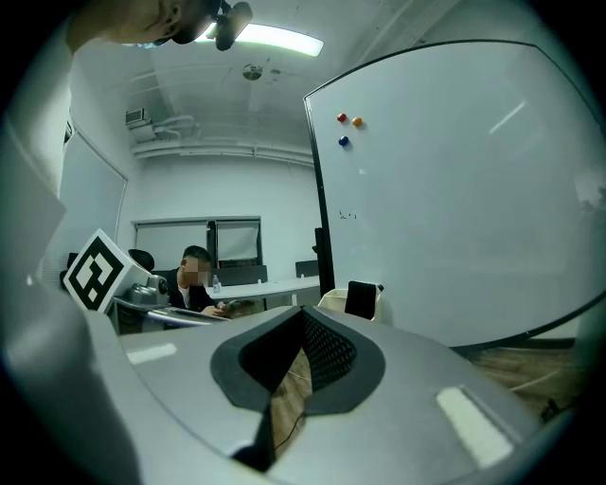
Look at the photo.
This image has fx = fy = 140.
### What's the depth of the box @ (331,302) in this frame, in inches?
11.9in.

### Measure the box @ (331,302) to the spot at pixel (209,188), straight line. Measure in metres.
2.431m.

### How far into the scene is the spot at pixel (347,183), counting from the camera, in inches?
13.6in.

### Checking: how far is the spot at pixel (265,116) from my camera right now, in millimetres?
1899mm.

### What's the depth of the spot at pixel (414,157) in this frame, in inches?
9.6in.

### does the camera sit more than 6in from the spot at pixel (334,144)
Yes.

